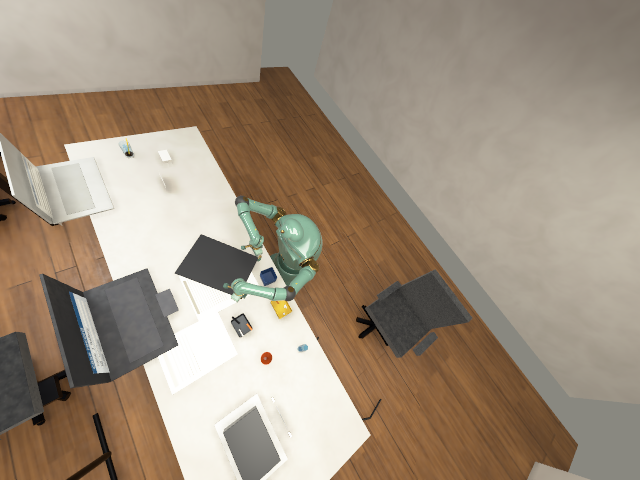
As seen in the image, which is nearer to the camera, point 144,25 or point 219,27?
point 144,25

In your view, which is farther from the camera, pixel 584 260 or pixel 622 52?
pixel 584 260

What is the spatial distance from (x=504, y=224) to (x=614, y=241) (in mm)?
901

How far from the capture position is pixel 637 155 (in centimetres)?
200.5

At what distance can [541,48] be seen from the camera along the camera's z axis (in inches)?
87.06

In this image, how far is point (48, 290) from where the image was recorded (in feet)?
3.79

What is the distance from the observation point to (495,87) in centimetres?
257.9

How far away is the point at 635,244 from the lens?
2196mm

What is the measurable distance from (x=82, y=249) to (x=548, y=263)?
4984 mm

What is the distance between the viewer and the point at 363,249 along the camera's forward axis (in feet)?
10.57

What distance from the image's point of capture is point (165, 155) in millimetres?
2059

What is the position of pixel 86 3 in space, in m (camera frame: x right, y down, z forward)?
(-2.410, -2.441, 2.443)

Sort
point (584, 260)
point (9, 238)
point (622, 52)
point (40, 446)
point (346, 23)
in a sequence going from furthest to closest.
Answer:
point (346, 23) > point (584, 260) > point (9, 238) > point (622, 52) > point (40, 446)

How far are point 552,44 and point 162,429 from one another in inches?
184.98

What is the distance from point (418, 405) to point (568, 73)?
350.4 centimetres

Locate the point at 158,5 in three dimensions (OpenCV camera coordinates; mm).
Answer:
(-1863, -2705, 2731)

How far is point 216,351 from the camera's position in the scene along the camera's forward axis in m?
1.55

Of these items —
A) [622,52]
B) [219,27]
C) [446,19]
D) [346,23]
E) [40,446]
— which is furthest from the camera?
[346,23]

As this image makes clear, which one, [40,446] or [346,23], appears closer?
[40,446]

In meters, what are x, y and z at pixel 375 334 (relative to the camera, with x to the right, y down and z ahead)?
(0.642, 1.093, 2.739)

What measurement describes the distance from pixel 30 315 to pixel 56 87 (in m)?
2.73

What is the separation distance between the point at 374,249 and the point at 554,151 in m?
2.11

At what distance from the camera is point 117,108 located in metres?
3.06
